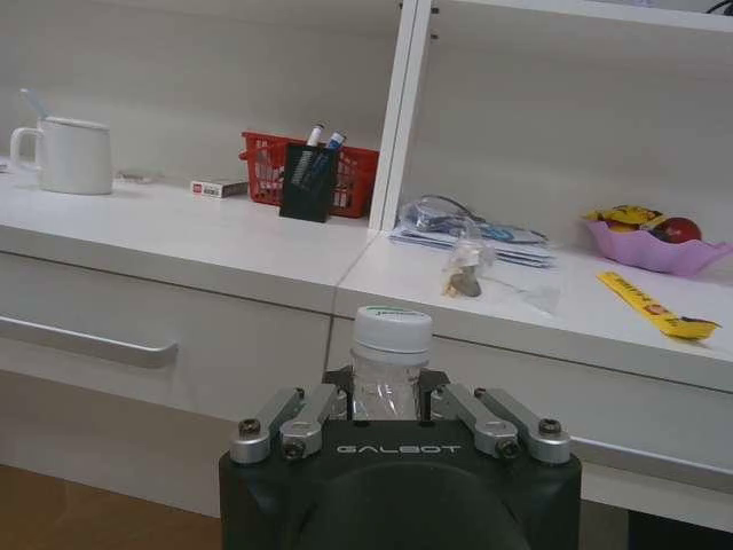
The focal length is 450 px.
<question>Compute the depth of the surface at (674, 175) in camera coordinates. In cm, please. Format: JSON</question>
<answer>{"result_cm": 78.5}</answer>
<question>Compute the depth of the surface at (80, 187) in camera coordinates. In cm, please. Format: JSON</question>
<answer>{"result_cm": 58.8}</answer>
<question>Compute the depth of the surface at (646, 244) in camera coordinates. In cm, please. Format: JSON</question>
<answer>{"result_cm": 65.7}</answer>
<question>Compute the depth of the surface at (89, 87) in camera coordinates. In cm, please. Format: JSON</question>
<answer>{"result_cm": 91.4}</answer>
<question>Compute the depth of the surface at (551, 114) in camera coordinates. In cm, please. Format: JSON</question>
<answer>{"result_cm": 79.0}</answer>
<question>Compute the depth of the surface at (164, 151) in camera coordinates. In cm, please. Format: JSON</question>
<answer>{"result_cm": 92.3}</answer>
